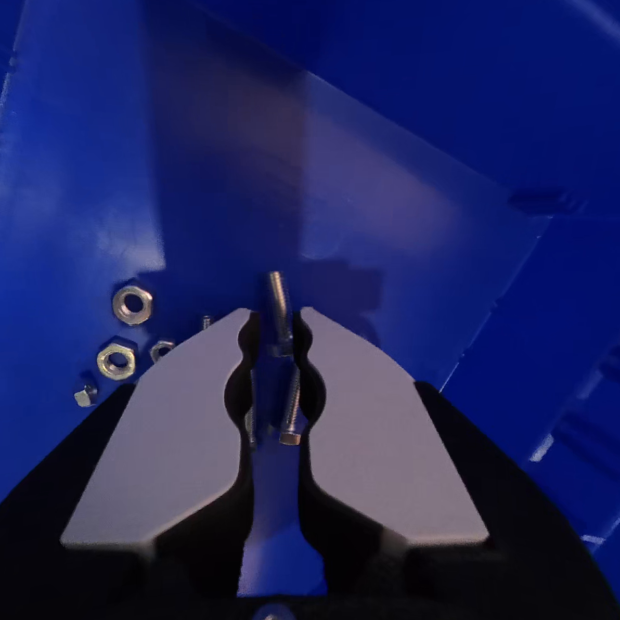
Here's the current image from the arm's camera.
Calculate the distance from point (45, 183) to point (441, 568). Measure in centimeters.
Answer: 14.9
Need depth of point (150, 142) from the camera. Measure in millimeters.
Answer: 134
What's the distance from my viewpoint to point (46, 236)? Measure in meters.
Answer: 0.135
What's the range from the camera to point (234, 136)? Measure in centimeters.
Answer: 13.8
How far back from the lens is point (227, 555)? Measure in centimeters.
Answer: 7.4
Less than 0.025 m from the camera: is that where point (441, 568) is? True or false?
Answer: false
